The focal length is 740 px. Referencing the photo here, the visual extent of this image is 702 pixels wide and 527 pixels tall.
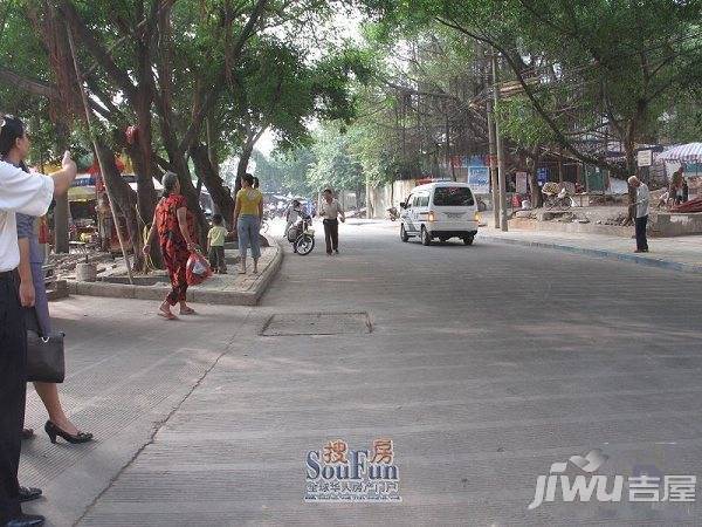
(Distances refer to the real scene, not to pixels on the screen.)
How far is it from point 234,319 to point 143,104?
209 inches

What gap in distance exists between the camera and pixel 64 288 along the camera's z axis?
448 inches

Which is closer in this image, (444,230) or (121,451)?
(121,451)

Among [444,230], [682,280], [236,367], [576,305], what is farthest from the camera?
[444,230]

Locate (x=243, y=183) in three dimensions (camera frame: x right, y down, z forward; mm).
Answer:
(-1864, -1395, 12812)

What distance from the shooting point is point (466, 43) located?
2586cm

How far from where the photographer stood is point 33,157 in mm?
19922

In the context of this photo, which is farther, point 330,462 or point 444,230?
point 444,230

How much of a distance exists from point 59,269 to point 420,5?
30.6 ft

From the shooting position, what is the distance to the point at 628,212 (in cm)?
2194

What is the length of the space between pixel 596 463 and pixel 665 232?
18.0 metres

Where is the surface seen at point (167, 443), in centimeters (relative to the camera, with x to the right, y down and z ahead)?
(-111, 109, 447)

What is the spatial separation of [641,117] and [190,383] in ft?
59.5

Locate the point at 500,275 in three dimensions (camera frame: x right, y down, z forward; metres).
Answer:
(2.65, 0.22, 13.06)

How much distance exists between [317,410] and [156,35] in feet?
32.9

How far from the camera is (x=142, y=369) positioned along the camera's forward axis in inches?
255

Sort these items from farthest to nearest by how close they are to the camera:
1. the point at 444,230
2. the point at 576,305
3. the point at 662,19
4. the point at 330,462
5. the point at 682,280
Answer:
the point at 444,230, the point at 662,19, the point at 682,280, the point at 576,305, the point at 330,462

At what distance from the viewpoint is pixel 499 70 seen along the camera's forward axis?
1096 inches

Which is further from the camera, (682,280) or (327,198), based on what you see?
(327,198)

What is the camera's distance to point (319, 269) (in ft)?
50.7

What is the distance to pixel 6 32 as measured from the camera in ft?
48.6

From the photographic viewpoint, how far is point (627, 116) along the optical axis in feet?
68.4

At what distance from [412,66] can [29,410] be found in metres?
30.9
